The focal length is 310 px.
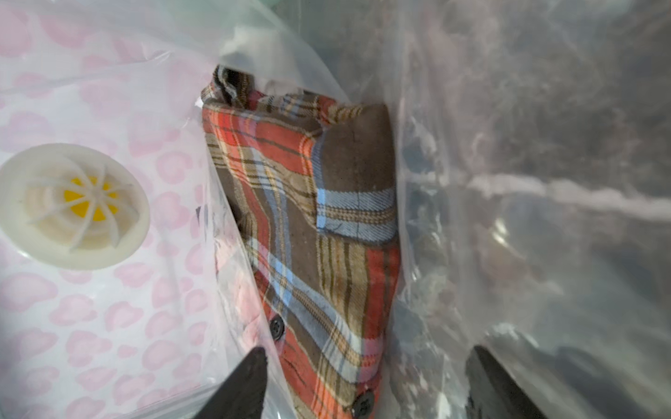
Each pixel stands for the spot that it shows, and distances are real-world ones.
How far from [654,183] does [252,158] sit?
0.666 ft

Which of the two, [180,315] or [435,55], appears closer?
[435,55]

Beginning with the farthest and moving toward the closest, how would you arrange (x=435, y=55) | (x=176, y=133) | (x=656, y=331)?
(x=176, y=133), (x=435, y=55), (x=656, y=331)

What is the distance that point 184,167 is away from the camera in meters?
0.601

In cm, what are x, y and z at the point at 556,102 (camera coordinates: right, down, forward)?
(6.1, -2.7, 7.8)

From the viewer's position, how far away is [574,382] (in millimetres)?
85

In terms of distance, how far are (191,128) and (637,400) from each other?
2.064 ft

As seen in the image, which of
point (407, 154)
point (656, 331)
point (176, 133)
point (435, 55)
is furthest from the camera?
point (176, 133)

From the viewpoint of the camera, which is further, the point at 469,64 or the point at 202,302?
the point at 202,302

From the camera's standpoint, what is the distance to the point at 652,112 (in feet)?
0.201

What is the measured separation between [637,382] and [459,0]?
115 millimetres

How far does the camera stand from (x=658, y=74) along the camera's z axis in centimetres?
5.9

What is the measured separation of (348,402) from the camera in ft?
0.518

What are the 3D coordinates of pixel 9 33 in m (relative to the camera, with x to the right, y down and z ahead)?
(-0.430, -0.220, 0.444)

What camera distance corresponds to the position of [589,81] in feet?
0.232

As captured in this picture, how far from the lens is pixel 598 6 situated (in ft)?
0.220

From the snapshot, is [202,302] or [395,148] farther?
[202,302]

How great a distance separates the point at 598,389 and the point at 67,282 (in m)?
0.749

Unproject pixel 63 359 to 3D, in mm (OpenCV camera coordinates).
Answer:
(-499, 255, 648)

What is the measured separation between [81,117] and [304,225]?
518 millimetres

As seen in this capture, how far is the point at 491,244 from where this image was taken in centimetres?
10.4

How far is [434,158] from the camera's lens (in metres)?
0.122

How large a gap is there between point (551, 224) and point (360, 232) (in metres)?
0.077
